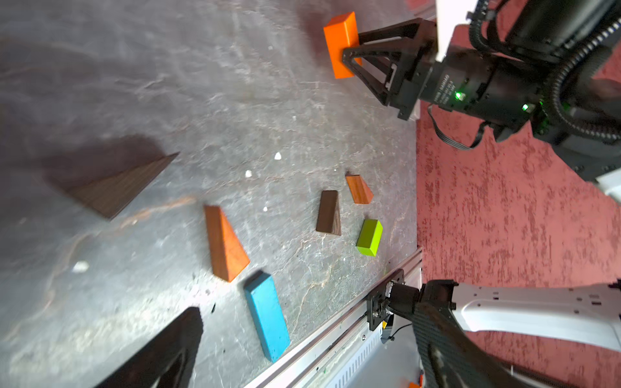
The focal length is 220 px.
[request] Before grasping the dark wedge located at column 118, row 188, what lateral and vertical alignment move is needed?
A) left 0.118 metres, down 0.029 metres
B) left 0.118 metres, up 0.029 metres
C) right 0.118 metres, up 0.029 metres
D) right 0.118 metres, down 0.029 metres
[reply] B
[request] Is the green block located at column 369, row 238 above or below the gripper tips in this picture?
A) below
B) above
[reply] B
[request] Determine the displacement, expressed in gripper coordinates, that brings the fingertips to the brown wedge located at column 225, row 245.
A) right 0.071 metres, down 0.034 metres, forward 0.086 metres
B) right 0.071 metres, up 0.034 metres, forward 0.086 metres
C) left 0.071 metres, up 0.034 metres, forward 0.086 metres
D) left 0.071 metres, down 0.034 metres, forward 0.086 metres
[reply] D
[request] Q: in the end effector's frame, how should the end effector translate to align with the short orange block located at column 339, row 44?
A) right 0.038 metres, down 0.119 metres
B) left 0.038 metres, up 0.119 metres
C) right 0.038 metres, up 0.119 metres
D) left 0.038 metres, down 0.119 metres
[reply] C
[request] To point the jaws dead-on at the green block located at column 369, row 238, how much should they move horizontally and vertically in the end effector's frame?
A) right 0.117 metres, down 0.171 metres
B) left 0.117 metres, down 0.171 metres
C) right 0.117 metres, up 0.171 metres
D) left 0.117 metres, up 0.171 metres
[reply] A
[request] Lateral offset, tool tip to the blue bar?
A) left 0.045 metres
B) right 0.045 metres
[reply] A
